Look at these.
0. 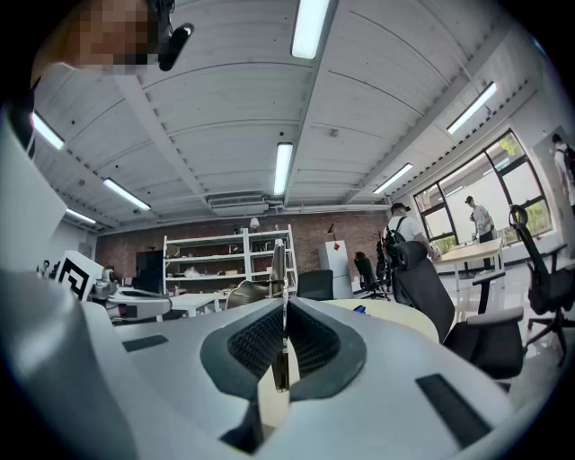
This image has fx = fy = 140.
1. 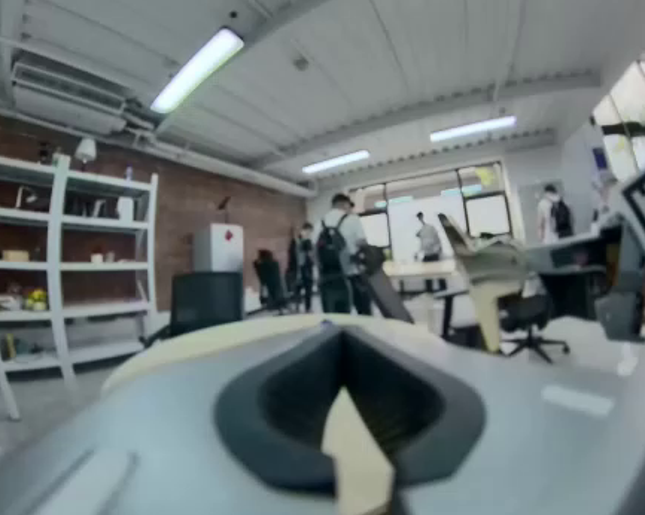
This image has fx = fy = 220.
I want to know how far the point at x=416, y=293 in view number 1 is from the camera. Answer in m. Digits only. 4.29
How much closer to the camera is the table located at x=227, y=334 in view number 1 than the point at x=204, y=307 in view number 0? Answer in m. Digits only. 1.41
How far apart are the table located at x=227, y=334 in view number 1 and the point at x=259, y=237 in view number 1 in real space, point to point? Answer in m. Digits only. 3.56
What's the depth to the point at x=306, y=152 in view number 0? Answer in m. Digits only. 2.19
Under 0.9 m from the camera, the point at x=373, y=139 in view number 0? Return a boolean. false
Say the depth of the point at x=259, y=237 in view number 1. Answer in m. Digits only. 4.34
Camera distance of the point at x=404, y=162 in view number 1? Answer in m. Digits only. 4.31
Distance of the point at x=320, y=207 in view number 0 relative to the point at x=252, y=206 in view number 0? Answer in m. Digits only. 1.82
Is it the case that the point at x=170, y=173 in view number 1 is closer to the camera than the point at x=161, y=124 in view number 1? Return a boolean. false
